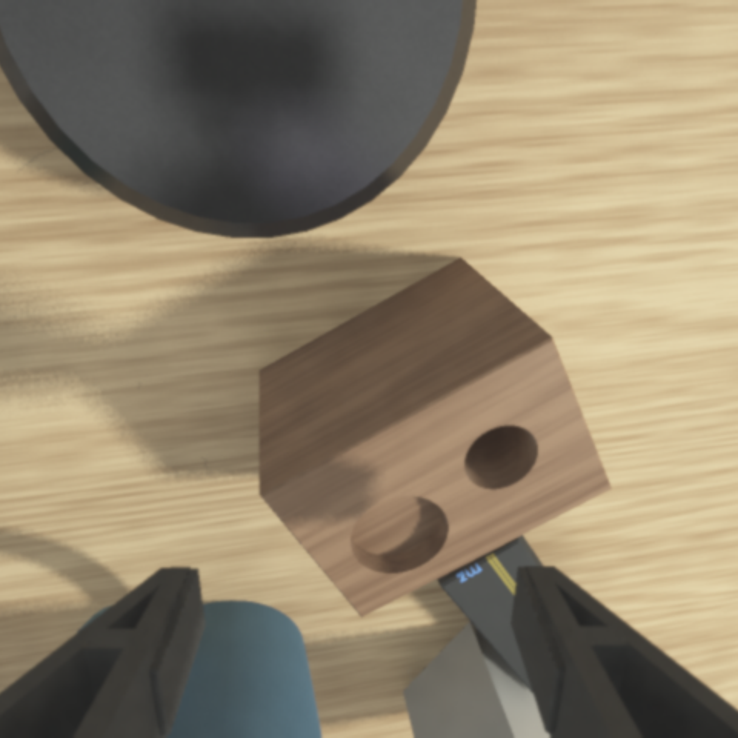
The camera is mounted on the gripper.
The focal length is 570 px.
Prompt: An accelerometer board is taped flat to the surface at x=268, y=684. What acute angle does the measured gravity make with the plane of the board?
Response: 5 degrees

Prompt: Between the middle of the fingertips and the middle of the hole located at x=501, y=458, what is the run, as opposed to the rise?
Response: 3.5 centimeters

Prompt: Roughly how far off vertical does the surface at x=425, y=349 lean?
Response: 0 degrees

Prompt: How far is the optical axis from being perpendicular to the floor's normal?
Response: 62 degrees

